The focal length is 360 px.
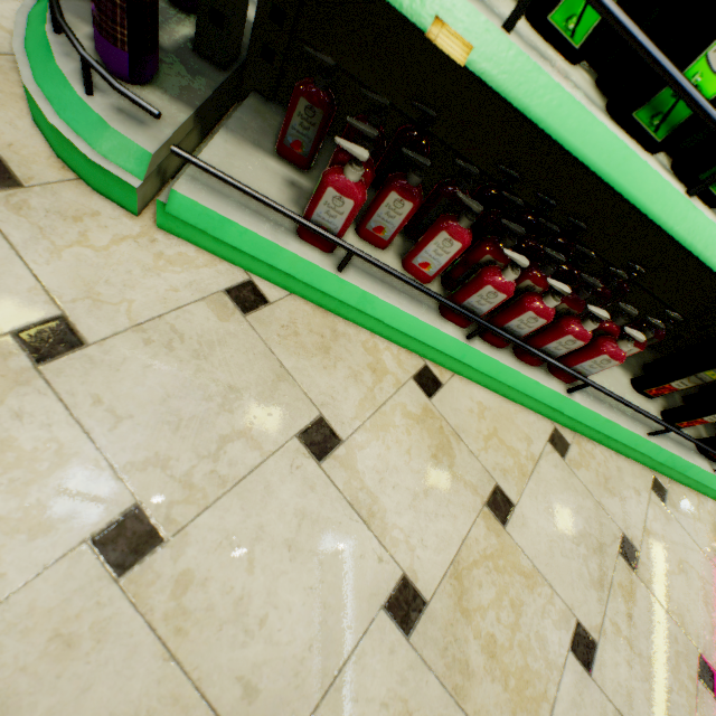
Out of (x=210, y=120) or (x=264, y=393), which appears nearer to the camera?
(x=264, y=393)

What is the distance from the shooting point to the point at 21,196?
2.75 ft

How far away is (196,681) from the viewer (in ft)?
2.08

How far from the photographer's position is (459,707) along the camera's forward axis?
0.82 m

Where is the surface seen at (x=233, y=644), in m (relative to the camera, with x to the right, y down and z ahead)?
(-0.24, 0.54, 0.68)

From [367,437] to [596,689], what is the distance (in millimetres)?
956

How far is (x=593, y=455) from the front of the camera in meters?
1.45

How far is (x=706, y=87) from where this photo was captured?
0.57 meters

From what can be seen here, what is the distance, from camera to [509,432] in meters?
1.28

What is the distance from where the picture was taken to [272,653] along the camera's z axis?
2.29 ft

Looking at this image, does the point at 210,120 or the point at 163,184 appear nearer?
the point at 163,184

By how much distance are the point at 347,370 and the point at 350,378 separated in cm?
3

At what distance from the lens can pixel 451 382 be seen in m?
1.25

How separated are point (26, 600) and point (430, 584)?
0.81 metres

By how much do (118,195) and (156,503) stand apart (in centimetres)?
76

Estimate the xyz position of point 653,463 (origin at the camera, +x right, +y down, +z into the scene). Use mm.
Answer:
(1287, 460, 1557)

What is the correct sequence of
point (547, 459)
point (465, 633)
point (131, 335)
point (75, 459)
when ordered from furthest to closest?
point (547, 459) → point (465, 633) → point (131, 335) → point (75, 459)

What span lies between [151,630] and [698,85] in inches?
51.0

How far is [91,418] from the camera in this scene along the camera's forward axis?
72 centimetres

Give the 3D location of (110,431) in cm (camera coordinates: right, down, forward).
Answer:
(-50, 15, 73)

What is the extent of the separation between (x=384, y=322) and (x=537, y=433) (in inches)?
29.4

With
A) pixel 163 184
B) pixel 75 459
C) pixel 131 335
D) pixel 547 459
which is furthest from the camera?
pixel 547 459
